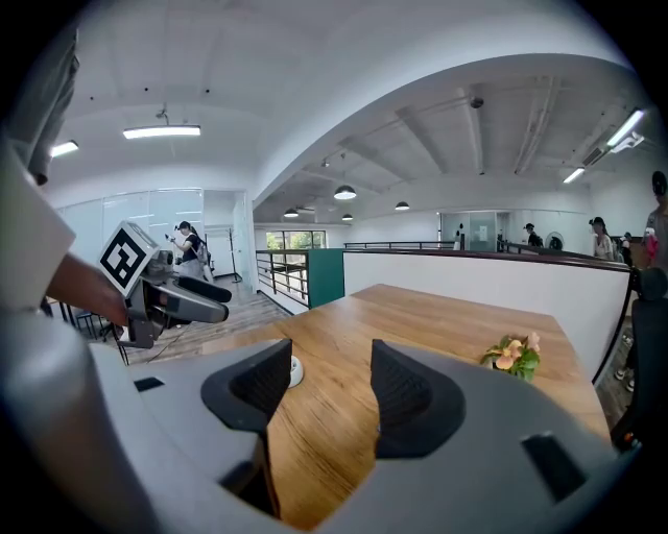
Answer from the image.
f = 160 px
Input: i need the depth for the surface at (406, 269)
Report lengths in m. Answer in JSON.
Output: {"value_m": 0.92}
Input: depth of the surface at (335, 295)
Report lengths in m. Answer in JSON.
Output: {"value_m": 1.49}
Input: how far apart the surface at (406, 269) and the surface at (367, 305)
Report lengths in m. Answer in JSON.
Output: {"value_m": 0.37}
